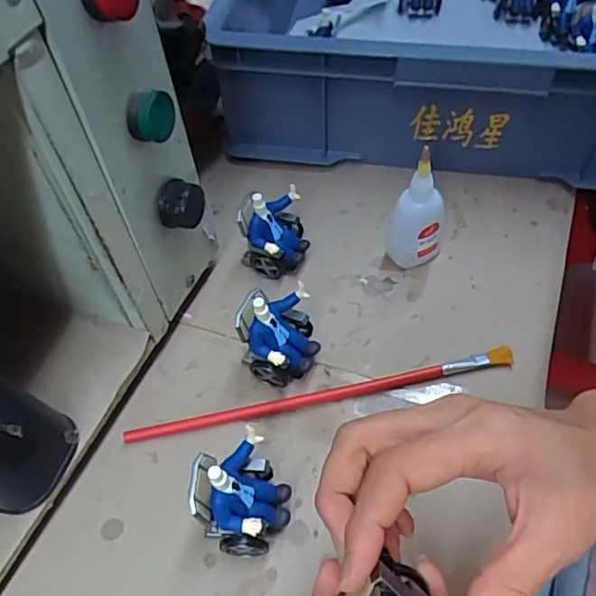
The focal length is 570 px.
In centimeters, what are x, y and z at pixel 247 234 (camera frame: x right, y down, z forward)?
(-3.7, -4.7, 42.4)

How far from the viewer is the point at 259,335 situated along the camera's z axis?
36.1 centimetres

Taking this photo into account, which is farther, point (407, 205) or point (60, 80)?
point (407, 205)

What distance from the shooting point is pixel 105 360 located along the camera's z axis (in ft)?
1.258

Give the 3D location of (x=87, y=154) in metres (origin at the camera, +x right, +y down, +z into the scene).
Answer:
(-0.108, -0.074, 0.293)

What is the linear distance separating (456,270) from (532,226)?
8.1 cm

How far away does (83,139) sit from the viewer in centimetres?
28.8

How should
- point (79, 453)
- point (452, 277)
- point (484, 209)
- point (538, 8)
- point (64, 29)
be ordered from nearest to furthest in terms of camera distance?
1. point (64, 29)
2. point (79, 453)
3. point (452, 277)
4. point (484, 209)
5. point (538, 8)

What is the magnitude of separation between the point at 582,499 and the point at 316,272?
26.8 cm

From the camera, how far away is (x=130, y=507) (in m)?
0.348

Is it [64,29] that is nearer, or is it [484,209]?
[64,29]

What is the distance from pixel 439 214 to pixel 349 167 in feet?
0.432

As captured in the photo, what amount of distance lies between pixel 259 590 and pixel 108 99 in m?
0.275

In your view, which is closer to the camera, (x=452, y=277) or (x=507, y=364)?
(x=507, y=364)

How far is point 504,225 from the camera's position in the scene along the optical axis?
1.523 feet

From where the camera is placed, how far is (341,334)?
0.412m

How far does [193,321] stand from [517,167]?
303 millimetres

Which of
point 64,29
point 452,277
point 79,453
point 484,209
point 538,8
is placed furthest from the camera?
point 538,8

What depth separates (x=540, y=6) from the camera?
615 millimetres

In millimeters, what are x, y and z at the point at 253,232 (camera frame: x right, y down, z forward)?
(-33, -49, 424)

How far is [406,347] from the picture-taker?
399mm

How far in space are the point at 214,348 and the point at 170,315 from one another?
1.54 inches

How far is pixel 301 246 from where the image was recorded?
44.2 centimetres
